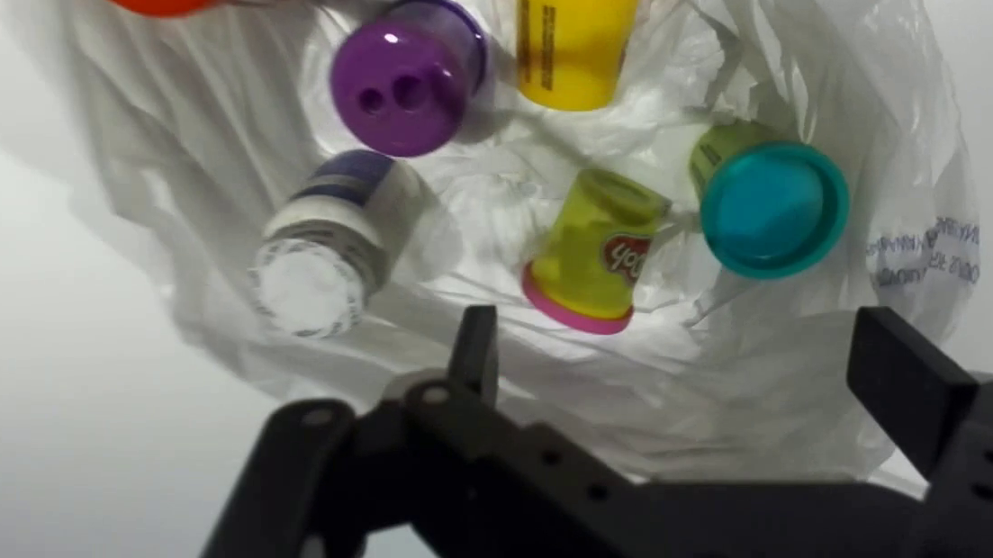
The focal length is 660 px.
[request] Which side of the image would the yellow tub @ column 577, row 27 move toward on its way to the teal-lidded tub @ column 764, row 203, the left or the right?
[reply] Right.
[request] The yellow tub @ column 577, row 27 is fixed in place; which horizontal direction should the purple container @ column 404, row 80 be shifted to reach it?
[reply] Right.
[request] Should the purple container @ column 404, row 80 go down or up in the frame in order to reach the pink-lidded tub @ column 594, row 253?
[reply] Down.
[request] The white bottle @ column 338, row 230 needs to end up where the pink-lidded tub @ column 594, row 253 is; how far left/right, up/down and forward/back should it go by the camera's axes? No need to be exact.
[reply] 4 inches to the right; 0 inches down; 1 inch forward.
